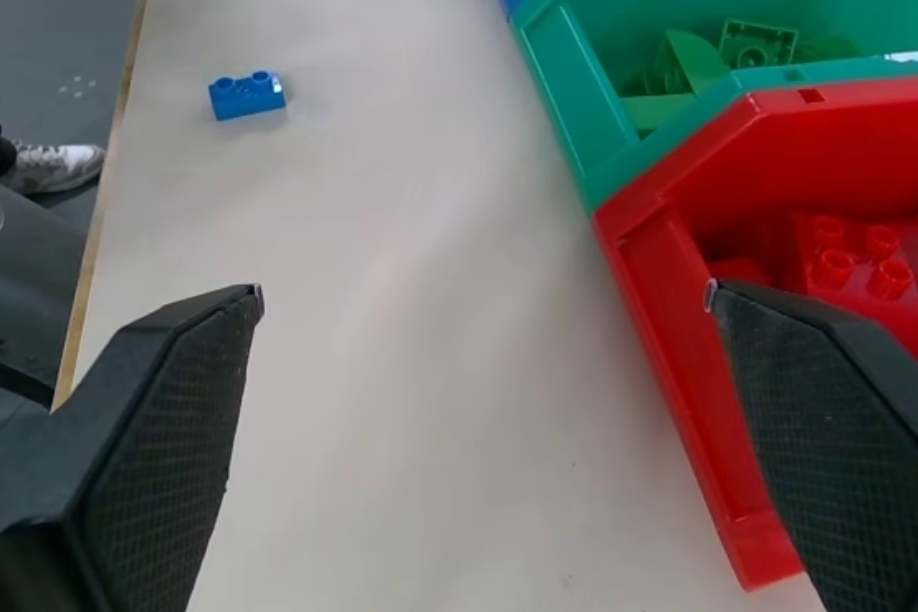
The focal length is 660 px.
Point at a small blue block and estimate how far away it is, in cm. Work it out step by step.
Position in the image: (258, 93)
Opposite edges: (213, 101), (282, 85)
Apparent size = sqrt((282 - 213)^2 + (101 - 85)^2) = 71 px
True size ≈ 3.1 cm
Depth = focal length * true size / apparent size = 660 * 3.1 / 71 = 28.8 cm
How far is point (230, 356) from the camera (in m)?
0.088
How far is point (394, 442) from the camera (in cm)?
21.0
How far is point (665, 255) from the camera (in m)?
0.195
